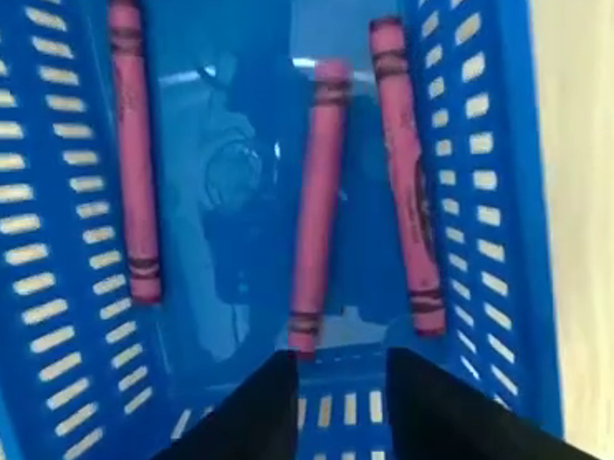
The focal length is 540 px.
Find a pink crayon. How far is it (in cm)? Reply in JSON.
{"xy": [388, 32], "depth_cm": 13.1}
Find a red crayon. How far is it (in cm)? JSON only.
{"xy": [126, 23], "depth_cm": 13.8}
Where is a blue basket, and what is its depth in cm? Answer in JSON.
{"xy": [108, 371], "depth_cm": 14.3}
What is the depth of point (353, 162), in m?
0.145
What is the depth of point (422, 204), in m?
0.139
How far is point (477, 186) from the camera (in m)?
0.108
